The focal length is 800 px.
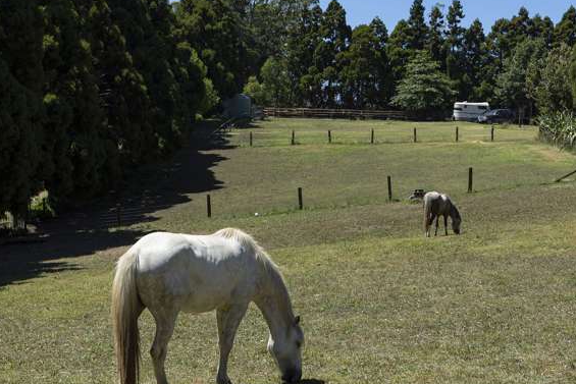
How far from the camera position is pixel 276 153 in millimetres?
54540

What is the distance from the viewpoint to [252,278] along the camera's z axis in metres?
9.05

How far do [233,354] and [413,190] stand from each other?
25706 millimetres

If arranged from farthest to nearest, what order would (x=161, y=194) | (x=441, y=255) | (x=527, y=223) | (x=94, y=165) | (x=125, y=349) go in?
(x=161, y=194) > (x=94, y=165) > (x=527, y=223) > (x=441, y=255) > (x=125, y=349)

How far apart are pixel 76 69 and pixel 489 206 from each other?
712 inches

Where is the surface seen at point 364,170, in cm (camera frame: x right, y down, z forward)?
(440, -123, 4580)

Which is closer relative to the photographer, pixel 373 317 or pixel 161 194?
pixel 373 317

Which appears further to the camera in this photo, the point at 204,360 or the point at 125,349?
the point at 204,360

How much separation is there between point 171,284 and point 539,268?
38.2 feet

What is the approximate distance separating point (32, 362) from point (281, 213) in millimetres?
21319

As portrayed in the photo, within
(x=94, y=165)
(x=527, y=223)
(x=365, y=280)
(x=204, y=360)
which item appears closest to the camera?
(x=204, y=360)

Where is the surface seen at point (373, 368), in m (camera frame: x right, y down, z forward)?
(1.08, 2.23, 10.05)

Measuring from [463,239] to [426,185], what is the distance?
1501cm

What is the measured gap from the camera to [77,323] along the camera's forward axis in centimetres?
1457

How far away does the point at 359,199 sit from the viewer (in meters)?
35.4

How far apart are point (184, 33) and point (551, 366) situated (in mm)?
63318

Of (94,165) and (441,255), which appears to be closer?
(441,255)

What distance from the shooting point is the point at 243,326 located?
13.4 m

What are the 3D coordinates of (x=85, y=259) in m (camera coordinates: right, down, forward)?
(-6.21, 2.06, 24.62)

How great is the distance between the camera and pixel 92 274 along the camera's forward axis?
69.9 ft

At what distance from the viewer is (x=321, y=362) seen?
10.6 m

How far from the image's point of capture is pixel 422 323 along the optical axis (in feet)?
42.3

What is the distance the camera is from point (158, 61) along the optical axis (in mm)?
45561
